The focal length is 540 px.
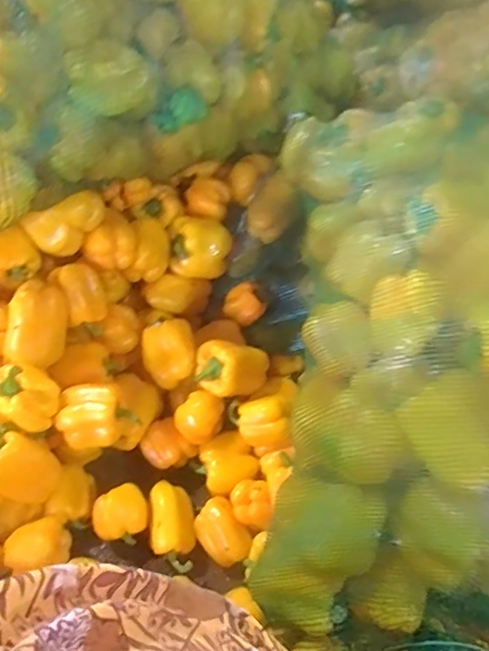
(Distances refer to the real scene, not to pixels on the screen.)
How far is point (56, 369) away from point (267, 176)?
462 mm

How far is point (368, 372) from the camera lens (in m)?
0.64

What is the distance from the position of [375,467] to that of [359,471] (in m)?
0.02

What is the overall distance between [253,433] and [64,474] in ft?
0.93

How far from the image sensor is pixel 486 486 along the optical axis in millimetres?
529

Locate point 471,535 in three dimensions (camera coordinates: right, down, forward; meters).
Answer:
(0.232, 0.215, 0.537)

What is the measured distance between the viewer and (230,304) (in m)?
0.93

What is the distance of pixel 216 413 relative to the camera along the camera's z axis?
814mm

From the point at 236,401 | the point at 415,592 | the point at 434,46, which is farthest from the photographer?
the point at 434,46

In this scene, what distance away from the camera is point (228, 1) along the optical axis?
0.76 metres

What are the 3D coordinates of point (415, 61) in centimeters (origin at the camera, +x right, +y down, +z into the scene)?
(32.2, -49.6, 105.7)

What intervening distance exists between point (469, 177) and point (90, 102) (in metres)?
0.48

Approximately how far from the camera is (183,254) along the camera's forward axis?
34.92 inches

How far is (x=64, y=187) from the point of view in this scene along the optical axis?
2.348ft

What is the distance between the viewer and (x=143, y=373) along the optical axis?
0.89 m

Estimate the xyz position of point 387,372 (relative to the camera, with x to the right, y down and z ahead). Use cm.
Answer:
(16.1, 5.4, 60.7)

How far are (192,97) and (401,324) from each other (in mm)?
415

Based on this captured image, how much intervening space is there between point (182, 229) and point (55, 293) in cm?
23.1

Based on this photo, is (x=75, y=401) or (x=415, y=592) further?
(x=75, y=401)

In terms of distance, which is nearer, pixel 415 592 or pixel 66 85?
pixel 415 592

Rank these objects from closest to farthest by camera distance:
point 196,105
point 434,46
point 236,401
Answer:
1. point 196,105
2. point 236,401
3. point 434,46

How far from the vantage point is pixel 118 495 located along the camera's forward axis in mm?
785

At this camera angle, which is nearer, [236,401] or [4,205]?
[4,205]
